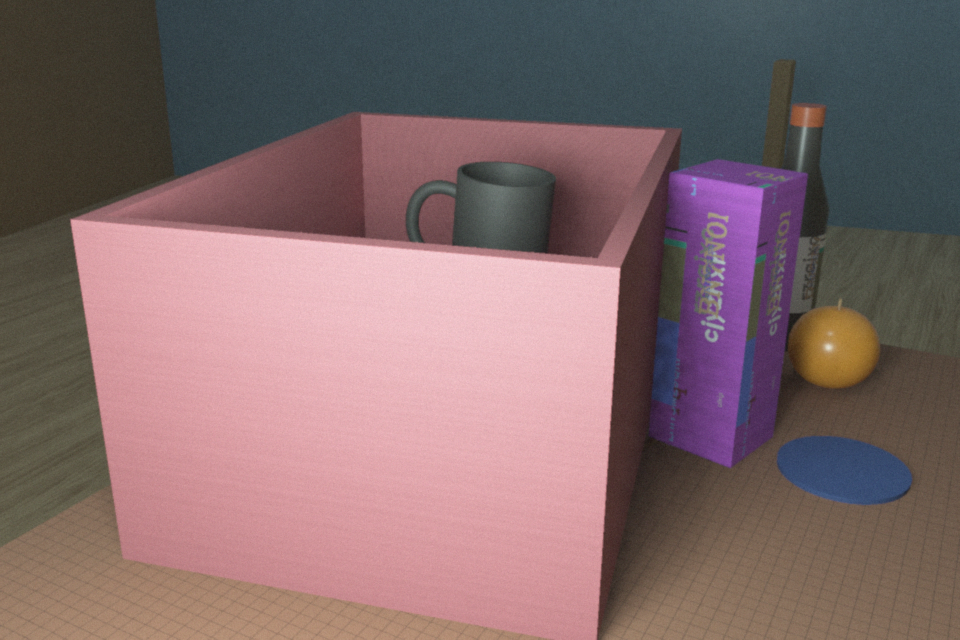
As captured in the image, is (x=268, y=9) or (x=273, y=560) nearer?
(x=273, y=560)

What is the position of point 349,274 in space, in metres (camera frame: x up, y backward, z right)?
(0.023, -0.481, -0.067)

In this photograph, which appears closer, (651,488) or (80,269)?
(80,269)

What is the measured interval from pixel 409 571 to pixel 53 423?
209.0cm

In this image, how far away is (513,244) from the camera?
0.645m

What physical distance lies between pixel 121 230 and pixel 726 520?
1.398 feet

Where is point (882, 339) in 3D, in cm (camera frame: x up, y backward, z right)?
(-6.0, -291.2, 124.3)

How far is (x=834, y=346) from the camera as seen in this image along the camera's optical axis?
0.800 meters

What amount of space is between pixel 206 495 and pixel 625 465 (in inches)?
10.03

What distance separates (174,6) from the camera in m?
4.667

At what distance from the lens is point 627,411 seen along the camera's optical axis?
563 mm

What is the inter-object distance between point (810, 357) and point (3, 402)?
7.408ft

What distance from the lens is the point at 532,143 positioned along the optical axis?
0.828m

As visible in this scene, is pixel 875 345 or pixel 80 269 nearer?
pixel 80 269

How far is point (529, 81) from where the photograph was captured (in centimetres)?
429.9

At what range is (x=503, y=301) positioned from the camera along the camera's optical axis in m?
0.464

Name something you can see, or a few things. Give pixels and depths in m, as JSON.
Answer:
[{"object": "box", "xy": [724, 306], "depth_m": 0.671}]

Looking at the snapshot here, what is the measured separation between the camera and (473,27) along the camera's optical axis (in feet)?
14.061
